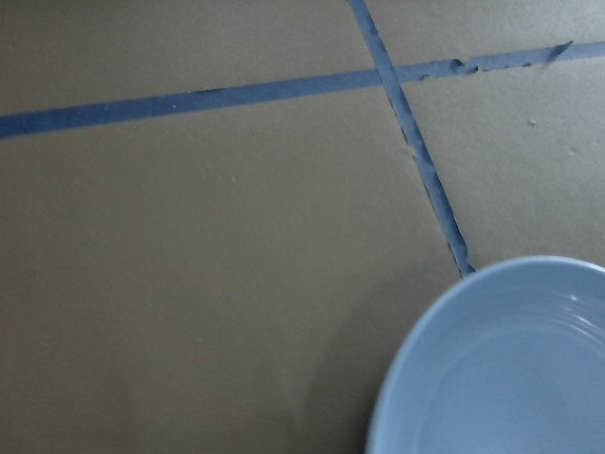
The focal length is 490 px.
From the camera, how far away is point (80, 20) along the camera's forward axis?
233 mm

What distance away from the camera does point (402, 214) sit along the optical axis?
245mm

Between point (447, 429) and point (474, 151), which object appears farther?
point (474, 151)

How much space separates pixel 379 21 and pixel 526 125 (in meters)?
0.104

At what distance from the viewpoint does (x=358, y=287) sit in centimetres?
22.9

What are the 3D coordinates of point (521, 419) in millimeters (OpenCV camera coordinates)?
(101, 88, 228)

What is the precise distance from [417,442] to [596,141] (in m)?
0.211

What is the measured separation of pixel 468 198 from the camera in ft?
0.853

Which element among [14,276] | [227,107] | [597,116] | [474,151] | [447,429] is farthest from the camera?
[597,116]

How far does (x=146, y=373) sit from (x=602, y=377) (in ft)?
0.711

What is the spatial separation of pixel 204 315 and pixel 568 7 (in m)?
0.310

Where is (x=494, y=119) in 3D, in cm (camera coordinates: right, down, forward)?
(10.9, -6.1, 28.2)

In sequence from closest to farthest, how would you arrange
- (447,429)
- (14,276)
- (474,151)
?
(14,276) → (447,429) → (474,151)

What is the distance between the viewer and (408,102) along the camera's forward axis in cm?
26.9

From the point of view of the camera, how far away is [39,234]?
0.652 ft

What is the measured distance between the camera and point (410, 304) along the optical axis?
0.235 m

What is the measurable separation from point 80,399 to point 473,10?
0.978 feet

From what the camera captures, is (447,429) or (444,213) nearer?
(447,429)

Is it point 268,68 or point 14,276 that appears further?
point 268,68

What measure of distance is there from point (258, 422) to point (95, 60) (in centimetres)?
17.8

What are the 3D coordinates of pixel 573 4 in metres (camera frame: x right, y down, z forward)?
(0.182, -0.149, 0.331)

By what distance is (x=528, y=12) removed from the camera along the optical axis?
0.316 m

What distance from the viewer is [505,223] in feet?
0.864
